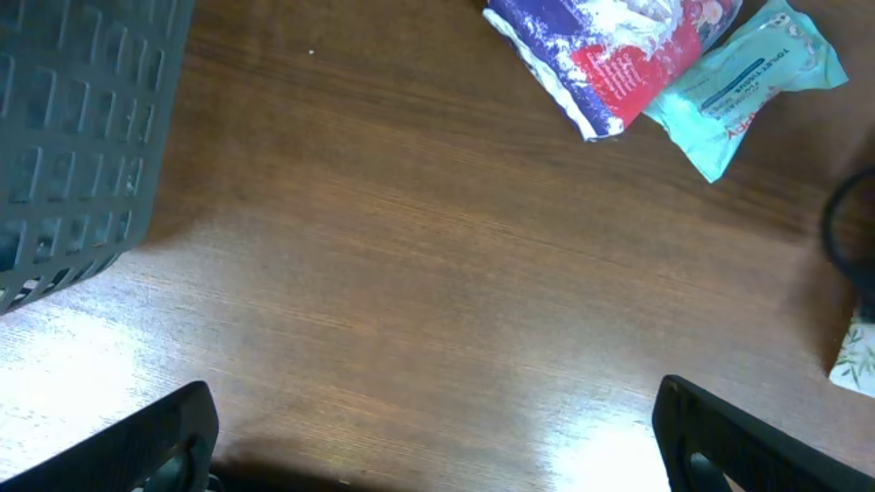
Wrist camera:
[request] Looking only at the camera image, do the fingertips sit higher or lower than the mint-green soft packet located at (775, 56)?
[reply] lower
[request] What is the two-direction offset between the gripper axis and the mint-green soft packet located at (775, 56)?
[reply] right 9.2 inches, then up 2.2 inches
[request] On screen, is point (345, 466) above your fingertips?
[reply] no
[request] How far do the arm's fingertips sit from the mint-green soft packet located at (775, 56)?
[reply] about 14.0 inches
